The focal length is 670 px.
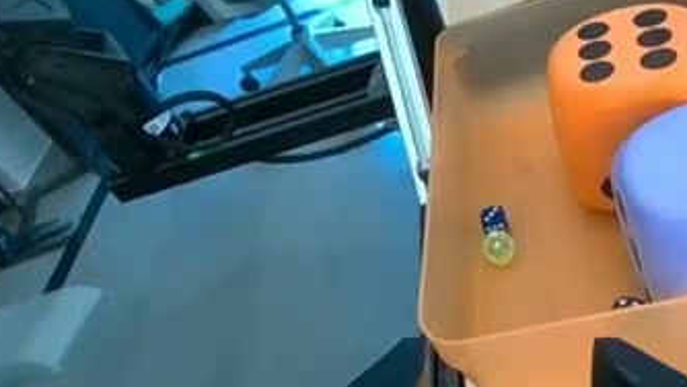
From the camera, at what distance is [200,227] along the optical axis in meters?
2.124

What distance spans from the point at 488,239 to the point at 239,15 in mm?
1845

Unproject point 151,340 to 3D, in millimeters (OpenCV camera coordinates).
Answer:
(-492, 387, 1812)

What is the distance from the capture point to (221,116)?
0.574 metres

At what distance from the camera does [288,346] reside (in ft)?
5.131

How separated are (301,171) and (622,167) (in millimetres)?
1870

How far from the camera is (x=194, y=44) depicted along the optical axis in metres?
2.997

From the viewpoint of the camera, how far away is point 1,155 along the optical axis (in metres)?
2.732

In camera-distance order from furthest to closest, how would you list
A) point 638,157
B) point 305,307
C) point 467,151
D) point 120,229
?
point 120,229
point 305,307
point 467,151
point 638,157

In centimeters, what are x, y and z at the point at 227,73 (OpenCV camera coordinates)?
(-42.0, -44.7, 263.6)

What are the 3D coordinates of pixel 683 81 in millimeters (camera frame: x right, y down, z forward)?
(154, -52, 283)

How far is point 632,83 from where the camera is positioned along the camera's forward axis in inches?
11.51

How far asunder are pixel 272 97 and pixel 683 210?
0.391 m

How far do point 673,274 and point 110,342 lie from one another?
1850 millimetres

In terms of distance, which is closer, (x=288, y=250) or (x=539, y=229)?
(x=539, y=229)

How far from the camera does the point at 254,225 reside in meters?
2.009

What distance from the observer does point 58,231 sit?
2491 millimetres

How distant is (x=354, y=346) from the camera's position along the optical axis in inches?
57.91

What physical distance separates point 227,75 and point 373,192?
0.998m

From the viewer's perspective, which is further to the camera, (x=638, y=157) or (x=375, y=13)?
(x=375, y=13)

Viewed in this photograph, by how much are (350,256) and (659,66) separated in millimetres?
1446

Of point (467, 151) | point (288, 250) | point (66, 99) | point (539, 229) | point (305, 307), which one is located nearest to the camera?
point (539, 229)
